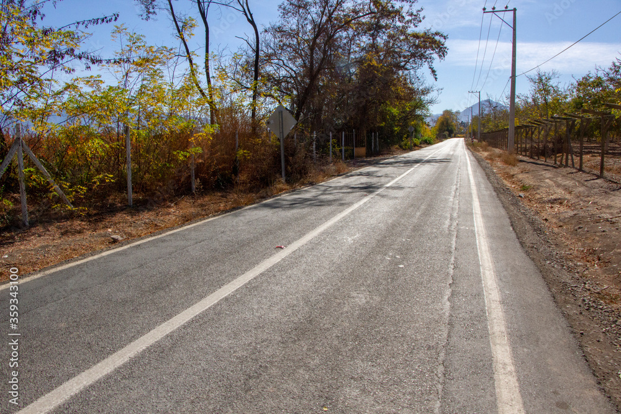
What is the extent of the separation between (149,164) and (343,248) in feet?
23.0

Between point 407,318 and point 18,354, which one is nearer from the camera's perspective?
point 18,354

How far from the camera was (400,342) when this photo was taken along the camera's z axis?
3314mm

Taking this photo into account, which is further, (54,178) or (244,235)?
(54,178)

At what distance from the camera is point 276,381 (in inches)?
110

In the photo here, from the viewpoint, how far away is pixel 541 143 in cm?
2691

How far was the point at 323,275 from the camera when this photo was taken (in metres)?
4.92

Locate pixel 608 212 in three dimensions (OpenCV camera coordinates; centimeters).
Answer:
(593, 11, 818)

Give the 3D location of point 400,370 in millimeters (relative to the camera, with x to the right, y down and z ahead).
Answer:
(642, 1165, 2922)

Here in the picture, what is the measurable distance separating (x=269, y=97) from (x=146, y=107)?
11.4m

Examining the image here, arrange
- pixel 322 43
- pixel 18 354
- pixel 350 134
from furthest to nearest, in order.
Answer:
pixel 350 134
pixel 322 43
pixel 18 354

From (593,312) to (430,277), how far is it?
5.29 ft

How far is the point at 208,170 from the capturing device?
13.4 m

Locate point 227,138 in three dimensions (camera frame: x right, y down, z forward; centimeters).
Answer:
(-288, -240, 1430)

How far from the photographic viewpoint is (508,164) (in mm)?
22219

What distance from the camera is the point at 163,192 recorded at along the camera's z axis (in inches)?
435

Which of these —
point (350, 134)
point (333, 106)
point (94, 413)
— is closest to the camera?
point (94, 413)

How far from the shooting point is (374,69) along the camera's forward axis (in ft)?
89.9

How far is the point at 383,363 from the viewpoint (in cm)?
301

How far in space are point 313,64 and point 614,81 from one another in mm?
17028

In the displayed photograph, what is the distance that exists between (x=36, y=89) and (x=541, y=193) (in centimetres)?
1323

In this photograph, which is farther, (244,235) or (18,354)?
(244,235)

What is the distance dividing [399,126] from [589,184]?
1574 inches
